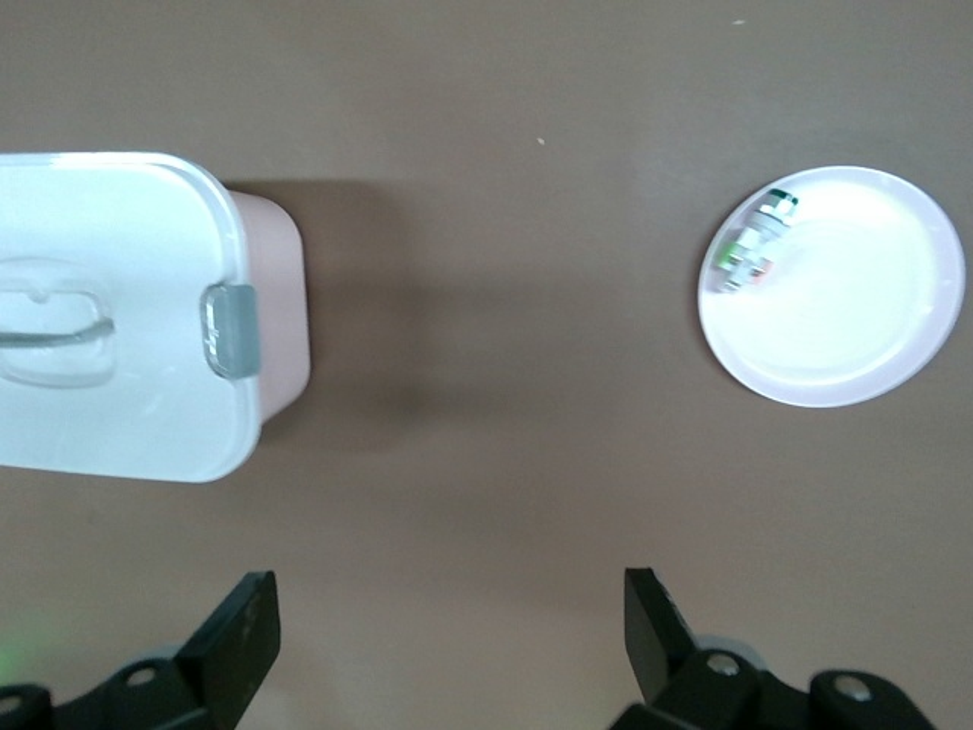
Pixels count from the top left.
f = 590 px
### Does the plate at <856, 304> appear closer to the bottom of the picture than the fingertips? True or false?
false

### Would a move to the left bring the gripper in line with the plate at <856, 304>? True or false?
false

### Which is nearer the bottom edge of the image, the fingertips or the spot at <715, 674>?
the spot at <715, 674>

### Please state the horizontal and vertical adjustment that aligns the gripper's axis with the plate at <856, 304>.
right by 0.301 metres, up by 0.074 metres

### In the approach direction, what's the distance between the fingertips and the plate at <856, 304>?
approx. 0.302 metres

